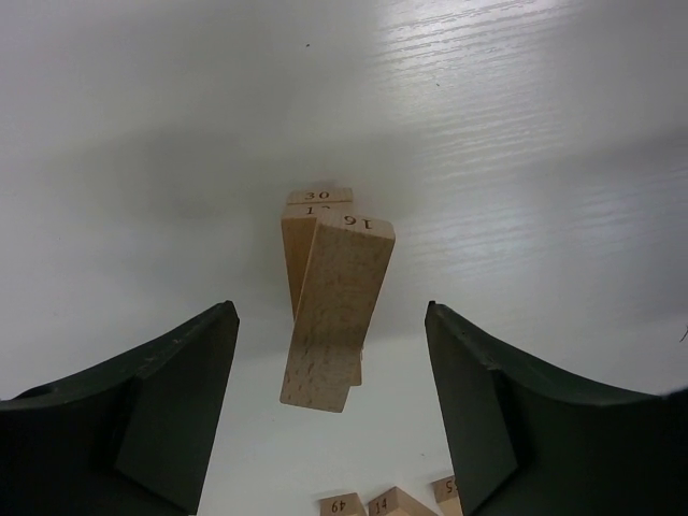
> Does the wood block seen at (x=352, y=246) fit in 50 millimeters of space side to side? Answer yes or no.
yes
